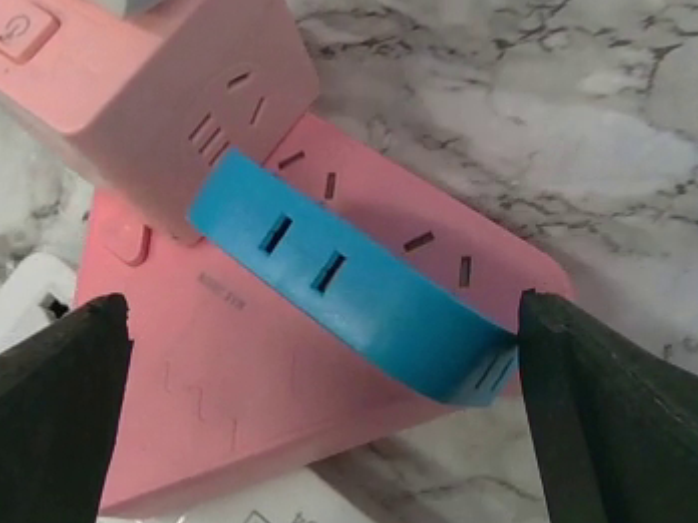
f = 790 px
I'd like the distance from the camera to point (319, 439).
It's 188 mm away.
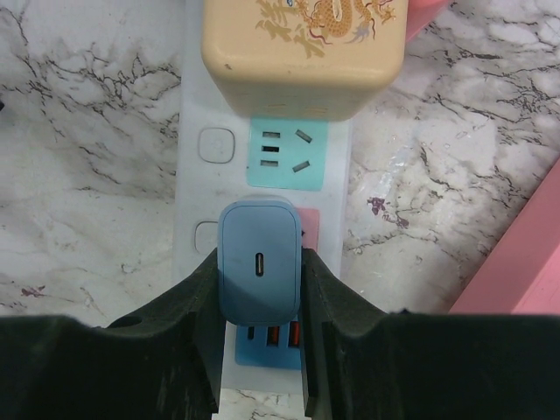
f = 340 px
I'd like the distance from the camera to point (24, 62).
It's 183 mm away.
